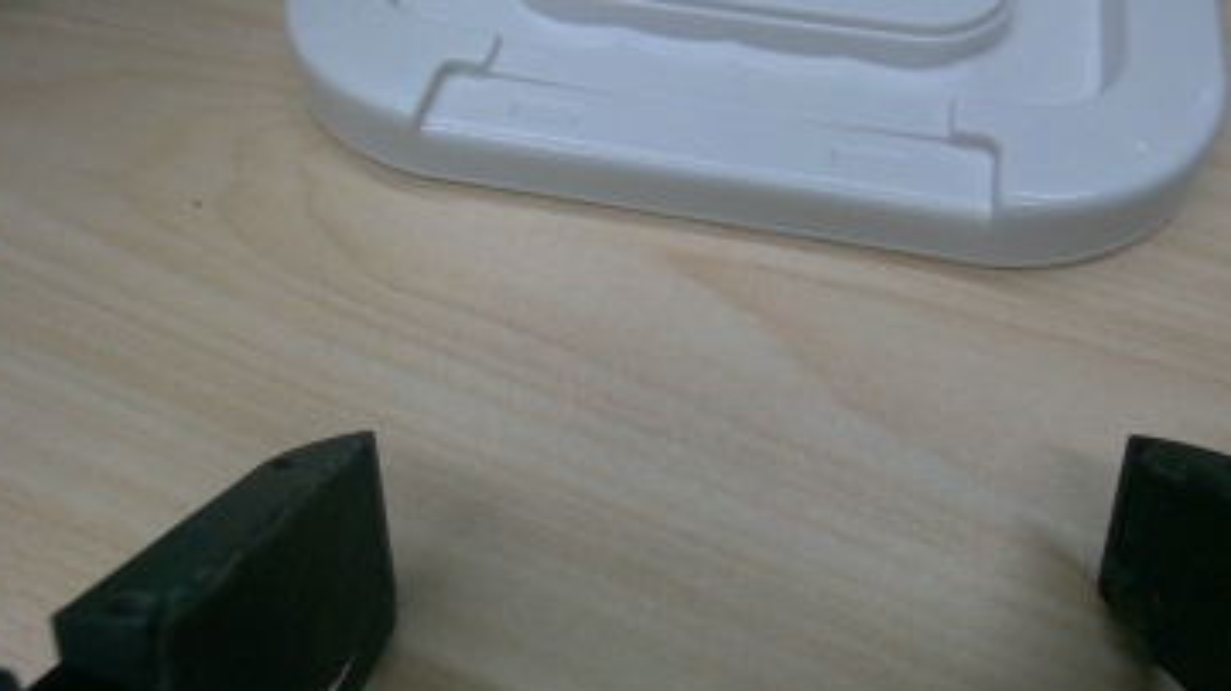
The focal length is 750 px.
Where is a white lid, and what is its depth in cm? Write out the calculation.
Position in the image: (986, 131)
Edge pixels: (336, 133), (1215, 133)
Size in the image = 1215 − 336 = 879 px
Physical size ≈ 14.6 cm
Distance = focal length × physical size ÷ size in the image = 750 × 14.6 ÷ 879 = 12.5 cm
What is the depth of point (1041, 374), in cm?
11.2
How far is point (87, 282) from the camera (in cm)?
12.0
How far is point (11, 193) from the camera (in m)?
0.129
